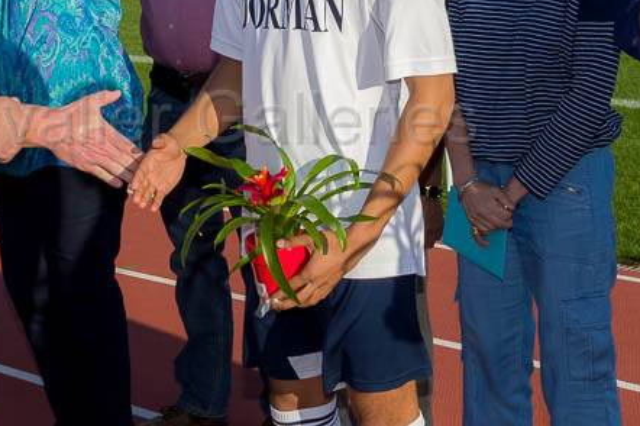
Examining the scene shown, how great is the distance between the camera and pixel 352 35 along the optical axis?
3494 millimetres

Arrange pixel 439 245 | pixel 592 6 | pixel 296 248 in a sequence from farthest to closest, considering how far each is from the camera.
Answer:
pixel 439 245, pixel 592 6, pixel 296 248

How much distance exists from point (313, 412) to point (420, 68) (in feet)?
3.03

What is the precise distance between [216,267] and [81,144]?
1790 mm

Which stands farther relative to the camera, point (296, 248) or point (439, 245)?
point (439, 245)

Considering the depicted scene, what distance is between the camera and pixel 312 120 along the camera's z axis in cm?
360

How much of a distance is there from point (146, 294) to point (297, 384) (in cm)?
376

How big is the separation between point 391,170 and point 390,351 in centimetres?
44

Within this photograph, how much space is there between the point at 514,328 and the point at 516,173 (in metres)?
0.48

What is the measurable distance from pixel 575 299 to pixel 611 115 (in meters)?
0.52

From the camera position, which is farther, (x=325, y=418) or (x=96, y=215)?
(x=96, y=215)

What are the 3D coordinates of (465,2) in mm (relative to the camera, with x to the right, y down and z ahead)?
(421, -611, 4330)

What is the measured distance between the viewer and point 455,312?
700cm

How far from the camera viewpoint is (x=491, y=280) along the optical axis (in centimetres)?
436

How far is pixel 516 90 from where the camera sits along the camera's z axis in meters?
4.25

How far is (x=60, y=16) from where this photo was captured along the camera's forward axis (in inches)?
192

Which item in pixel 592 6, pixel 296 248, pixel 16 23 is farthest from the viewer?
pixel 16 23

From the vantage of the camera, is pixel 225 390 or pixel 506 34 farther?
pixel 225 390

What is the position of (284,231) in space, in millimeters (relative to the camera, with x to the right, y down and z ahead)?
(-81, 41, 3380)

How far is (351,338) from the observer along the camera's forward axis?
356 cm

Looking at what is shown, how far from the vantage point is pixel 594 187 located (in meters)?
4.22

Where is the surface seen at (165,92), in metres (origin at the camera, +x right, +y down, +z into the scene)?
(-0.57, -0.45, 5.45)

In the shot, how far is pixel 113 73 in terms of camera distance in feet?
16.5
